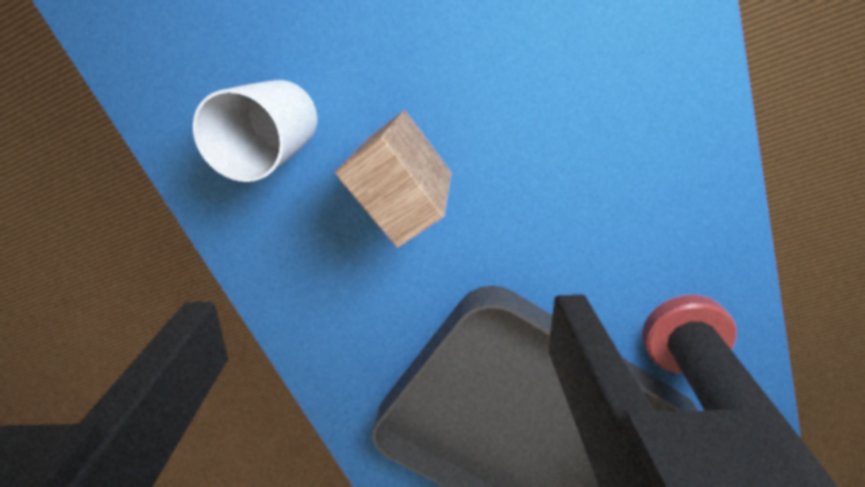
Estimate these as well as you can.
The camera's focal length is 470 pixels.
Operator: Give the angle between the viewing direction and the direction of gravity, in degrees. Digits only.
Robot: 25
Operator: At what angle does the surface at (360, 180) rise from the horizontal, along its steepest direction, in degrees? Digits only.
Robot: 0
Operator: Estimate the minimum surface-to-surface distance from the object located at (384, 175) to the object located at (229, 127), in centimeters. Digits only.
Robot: 4.8
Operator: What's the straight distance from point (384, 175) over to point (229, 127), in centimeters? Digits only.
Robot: 16.9
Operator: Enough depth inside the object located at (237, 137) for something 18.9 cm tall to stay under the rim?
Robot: Nope.
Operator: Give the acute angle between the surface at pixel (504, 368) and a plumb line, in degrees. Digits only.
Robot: 90
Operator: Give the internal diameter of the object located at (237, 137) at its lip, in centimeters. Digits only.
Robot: 6.7
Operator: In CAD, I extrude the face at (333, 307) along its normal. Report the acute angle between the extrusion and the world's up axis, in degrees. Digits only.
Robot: 0
